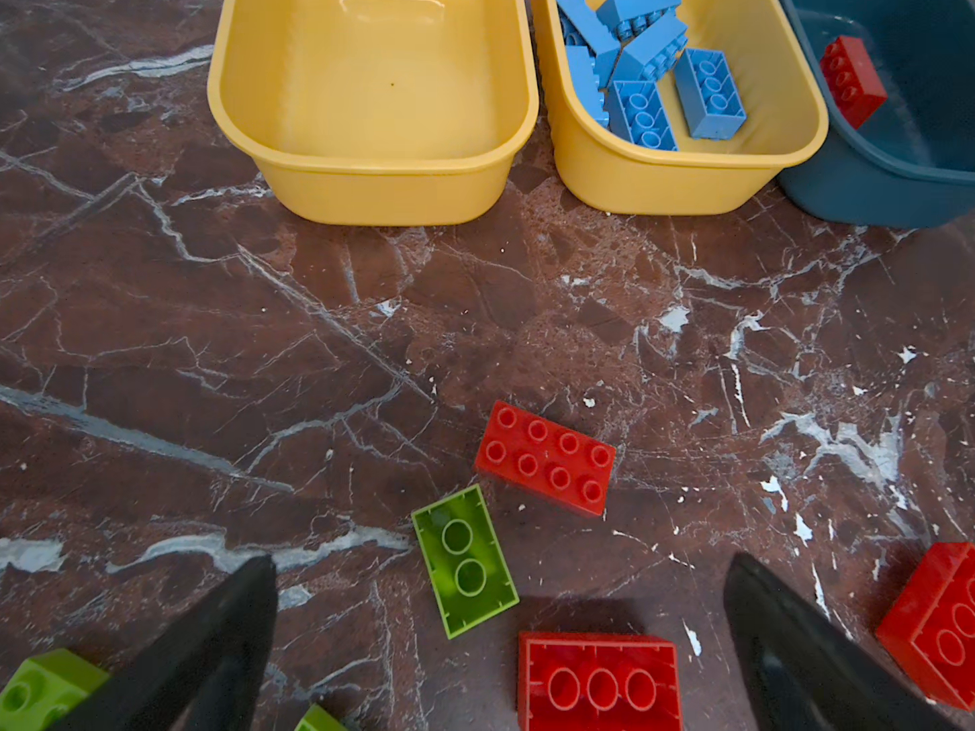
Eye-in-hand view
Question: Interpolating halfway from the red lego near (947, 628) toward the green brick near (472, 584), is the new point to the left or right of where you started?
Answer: left

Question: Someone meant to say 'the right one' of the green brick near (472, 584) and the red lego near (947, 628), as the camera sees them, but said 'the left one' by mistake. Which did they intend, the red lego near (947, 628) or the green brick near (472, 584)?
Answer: the red lego

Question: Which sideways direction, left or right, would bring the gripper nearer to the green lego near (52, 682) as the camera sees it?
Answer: left

